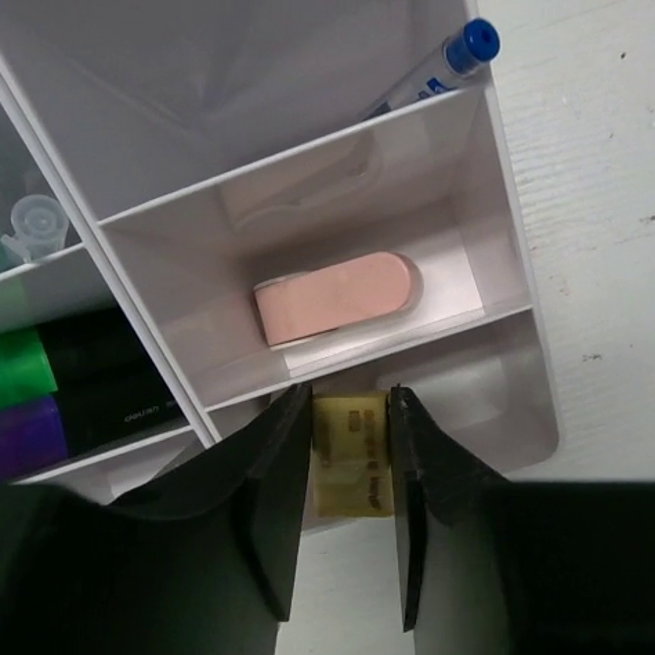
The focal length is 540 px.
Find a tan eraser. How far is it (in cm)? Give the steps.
Location: (362, 289)
Edges: (261, 317), (418, 273)
Apparent span = √((418 − 261)² + (317 − 273)²) = 163 px
Physical span ≈ 6.1 cm
Distance = focal length × physical span ÷ apparent span = 540 × 6.1 ÷ 163 = 20.2 cm
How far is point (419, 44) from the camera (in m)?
0.173
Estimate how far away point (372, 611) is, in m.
0.239
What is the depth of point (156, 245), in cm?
14.5
